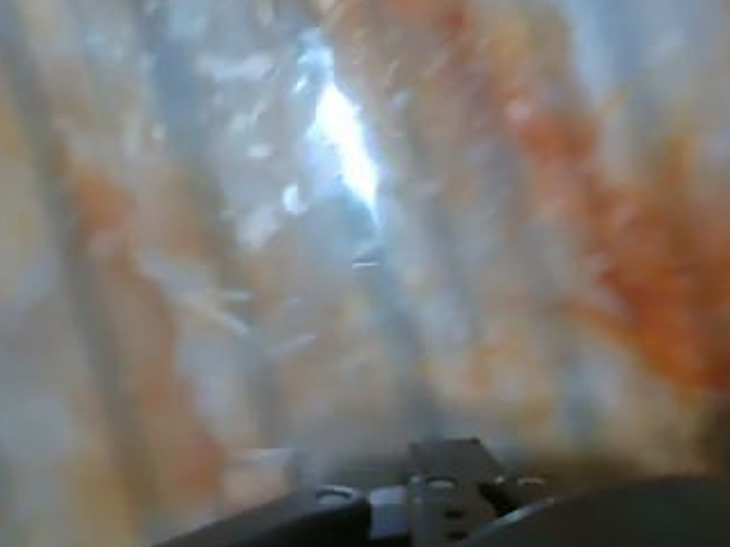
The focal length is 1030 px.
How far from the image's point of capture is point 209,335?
324 mm

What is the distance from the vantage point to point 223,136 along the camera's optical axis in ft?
1.064

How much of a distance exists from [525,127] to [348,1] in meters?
0.068

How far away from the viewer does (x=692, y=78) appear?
32.9 centimetres

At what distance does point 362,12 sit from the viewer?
326mm

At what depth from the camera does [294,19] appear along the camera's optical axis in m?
0.325

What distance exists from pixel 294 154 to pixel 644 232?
0.111 m

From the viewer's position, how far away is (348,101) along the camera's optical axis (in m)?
0.326

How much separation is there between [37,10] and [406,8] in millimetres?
118

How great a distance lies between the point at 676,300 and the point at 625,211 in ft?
0.102

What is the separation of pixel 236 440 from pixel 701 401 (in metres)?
0.143

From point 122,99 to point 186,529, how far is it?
0.450ft

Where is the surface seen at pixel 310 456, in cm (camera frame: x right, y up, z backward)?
(-1.7, -5.7, -32.6)

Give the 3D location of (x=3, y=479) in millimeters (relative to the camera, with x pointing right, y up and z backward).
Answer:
(-114, -65, -323)

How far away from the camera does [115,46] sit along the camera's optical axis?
323 mm

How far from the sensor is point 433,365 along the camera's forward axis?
32.7 cm

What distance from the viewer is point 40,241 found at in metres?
0.322

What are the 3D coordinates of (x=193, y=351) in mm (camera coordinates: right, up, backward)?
(-54, -25, -324)
